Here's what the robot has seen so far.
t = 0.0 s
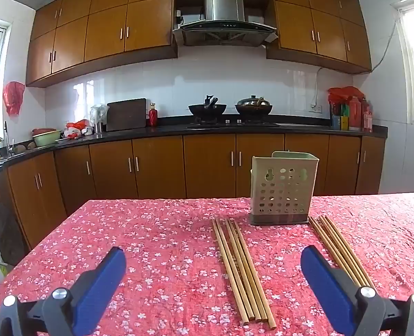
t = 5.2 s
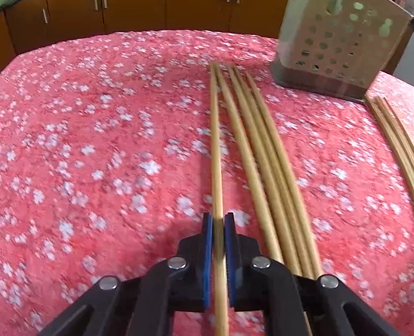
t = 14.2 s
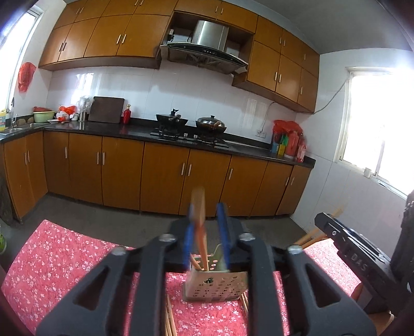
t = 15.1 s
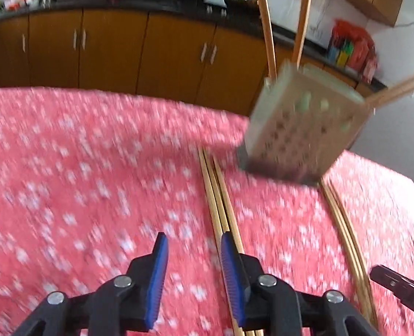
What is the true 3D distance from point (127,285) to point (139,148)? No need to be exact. 0.20 m
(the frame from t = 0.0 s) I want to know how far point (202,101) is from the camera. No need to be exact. 1.95 m
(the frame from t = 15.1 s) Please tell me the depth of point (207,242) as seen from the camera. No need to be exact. 0.19 m
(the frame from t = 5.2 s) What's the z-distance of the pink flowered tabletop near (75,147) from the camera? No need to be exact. 0.15 m
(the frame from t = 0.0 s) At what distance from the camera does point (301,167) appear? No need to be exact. 0.37 m
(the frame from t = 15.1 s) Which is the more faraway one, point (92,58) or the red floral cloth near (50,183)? point (92,58)
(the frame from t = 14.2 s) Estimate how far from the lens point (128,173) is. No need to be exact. 1.22 m
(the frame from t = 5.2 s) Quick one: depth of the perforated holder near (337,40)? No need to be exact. 0.16 m
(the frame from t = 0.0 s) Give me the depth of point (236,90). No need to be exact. 1.93 m
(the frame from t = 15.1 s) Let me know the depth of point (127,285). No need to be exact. 0.07 m
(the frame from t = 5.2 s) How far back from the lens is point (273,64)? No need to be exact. 0.23 m
